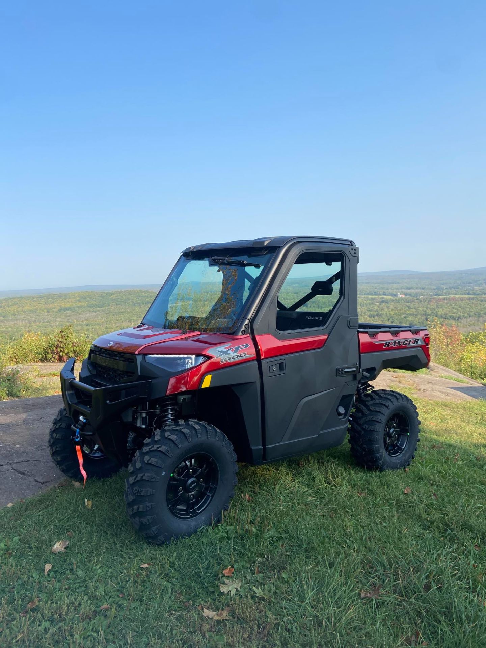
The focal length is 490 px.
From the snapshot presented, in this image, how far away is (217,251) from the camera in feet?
15.9

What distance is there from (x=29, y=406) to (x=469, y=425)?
7893 mm

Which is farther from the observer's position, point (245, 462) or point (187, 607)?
point (245, 462)

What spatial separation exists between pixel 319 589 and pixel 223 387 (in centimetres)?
167

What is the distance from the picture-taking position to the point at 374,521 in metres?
4.11

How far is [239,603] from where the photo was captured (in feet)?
10.2

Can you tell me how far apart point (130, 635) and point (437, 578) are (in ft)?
6.64

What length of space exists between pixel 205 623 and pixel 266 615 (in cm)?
38

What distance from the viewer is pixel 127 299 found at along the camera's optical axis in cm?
4962

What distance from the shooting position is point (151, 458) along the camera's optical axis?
12.1 ft

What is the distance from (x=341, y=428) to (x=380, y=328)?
1.59m

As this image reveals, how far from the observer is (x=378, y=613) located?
2.99 metres

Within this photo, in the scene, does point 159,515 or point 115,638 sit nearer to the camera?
point 115,638

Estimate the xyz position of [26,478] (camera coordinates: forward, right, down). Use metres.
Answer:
(5.31, -2.35, 1.68)

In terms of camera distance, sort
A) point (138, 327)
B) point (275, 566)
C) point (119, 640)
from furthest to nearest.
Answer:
1. point (138, 327)
2. point (275, 566)
3. point (119, 640)

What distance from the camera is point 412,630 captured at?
2.90m

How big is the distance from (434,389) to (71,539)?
1155 cm

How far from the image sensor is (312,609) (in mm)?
3016

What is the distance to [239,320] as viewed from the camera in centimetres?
418

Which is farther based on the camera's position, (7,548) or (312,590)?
(7,548)

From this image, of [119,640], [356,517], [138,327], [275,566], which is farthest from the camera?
[138,327]

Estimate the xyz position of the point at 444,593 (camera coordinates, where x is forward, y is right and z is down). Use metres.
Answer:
(3.15, 1.30, 1.74)

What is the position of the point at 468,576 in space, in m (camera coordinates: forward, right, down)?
(3.35, 1.54, 1.73)
